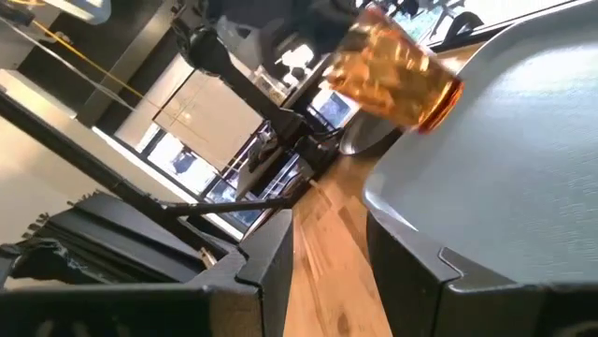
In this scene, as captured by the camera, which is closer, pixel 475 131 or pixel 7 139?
pixel 475 131

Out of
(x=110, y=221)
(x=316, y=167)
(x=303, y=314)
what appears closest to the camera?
(x=303, y=314)

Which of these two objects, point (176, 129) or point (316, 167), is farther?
point (176, 129)

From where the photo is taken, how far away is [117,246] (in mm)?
2614

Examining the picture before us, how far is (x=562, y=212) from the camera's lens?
23.9 cm

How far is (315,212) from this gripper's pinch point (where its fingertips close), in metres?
0.534

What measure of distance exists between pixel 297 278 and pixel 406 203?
231mm

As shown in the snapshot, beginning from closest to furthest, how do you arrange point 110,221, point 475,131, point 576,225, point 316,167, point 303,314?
point 576,225, point 475,131, point 303,314, point 316,167, point 110,221

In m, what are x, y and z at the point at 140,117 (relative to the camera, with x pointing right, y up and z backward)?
(-1.847, 0.581, -3.388)

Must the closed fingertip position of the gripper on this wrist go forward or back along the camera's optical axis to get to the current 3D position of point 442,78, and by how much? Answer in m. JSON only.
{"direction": "forward", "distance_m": 0.165}

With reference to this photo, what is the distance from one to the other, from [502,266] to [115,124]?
3.944m

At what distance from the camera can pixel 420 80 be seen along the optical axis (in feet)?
0.906

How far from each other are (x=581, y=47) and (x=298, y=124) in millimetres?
505

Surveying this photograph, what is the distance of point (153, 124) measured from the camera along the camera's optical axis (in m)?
3.380

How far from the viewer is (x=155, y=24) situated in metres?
3.124

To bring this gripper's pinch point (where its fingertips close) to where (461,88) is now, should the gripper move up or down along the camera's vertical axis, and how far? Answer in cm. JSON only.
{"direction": "up", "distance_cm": 9.3}

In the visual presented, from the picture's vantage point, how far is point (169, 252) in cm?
291.7

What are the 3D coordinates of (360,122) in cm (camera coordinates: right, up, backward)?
(13.1, 11.2, -72.1)

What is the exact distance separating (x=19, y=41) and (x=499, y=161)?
417.9 cm

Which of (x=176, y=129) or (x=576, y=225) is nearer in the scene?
(x=576, y=225)

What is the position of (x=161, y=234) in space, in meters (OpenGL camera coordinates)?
(-1.440, -0.651, -3.023)

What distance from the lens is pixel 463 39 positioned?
23.42 inches

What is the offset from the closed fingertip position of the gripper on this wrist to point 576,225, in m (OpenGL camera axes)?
(0.193, -0.023, -0.116)

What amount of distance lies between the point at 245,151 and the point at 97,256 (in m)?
1.691

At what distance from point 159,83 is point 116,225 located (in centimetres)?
153.5

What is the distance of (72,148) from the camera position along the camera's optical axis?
671 millimetres

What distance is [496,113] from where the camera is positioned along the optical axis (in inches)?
15.05
